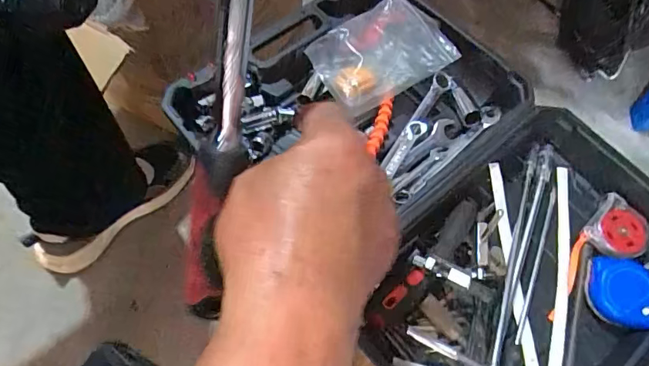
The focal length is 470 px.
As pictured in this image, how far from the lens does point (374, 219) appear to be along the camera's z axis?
0.670 feet

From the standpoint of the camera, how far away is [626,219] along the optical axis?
1.618 ft

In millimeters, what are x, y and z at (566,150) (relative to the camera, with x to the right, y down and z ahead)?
(276, -37, 523)

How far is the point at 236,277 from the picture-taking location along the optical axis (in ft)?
0.586

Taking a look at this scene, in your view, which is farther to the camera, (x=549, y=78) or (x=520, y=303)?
(x=549, y=78)

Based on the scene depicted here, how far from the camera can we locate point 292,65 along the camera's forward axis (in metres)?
0.535

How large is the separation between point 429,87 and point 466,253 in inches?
7.68

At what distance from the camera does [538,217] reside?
0.519m

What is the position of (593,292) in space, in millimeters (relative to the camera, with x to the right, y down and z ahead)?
(271, 110, 461)

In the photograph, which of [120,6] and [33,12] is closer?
[33,12]

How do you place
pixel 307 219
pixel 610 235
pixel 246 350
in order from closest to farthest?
pixel 246 350 < pixel 307 219 < pixel 610 235

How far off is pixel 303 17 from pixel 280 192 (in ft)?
1.357

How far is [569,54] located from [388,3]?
0.484 m

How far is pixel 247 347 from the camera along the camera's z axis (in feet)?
0.529

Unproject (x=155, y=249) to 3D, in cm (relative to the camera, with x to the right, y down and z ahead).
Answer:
(-26.1, 10.2, 72.7)

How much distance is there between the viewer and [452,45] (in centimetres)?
52.5

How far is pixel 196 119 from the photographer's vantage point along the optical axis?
534mm

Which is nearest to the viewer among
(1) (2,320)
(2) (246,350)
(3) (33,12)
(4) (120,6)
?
(2) (246,350)

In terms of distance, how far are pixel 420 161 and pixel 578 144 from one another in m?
0.180

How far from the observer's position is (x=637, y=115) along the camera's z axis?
84.2 centimetres

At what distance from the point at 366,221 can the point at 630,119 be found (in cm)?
86.8

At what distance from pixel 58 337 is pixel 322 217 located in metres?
0.660

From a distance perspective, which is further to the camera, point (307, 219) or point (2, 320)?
point (2, 320)
